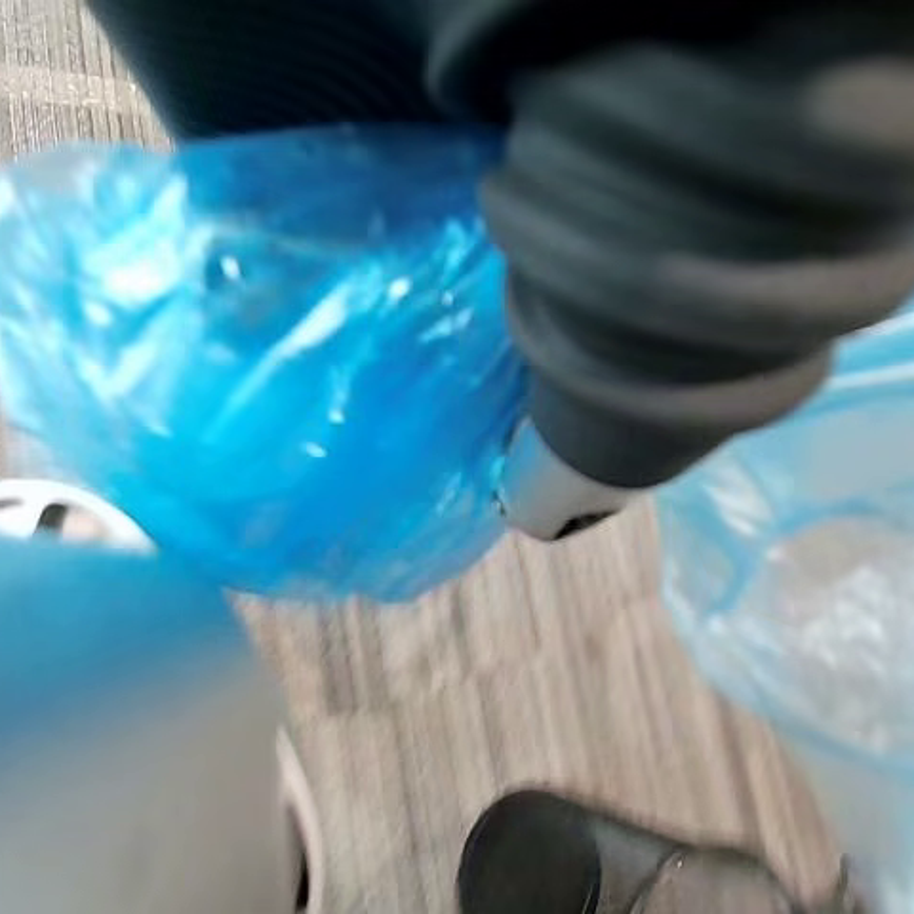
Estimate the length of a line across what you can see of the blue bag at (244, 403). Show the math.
Physical size ≈ 7.7 cm
Endpoints: (226, 141), (258, 593)
Size in the image = √((258 − 226)² + (593 − 141)²) = 453 px
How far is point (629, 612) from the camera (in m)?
0.793
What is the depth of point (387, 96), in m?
0.073
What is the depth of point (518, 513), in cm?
10.6
